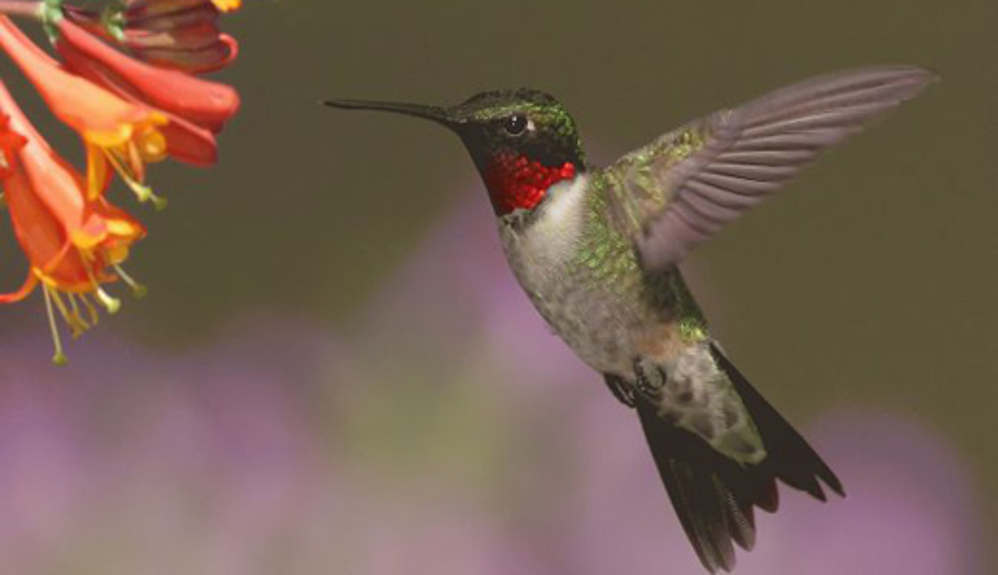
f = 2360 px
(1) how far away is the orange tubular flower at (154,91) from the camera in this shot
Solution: About 310 millimeters.
